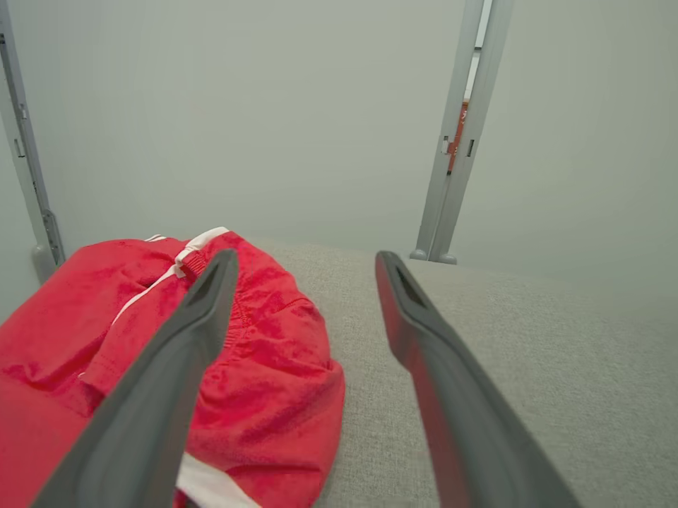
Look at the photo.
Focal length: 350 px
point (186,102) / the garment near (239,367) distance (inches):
28.1
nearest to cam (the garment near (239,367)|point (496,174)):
garment near (239,367)
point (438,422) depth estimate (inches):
2.7
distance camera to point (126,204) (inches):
33.0
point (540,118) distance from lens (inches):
27.8
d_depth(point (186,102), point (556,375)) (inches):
15.9
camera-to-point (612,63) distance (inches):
25.9
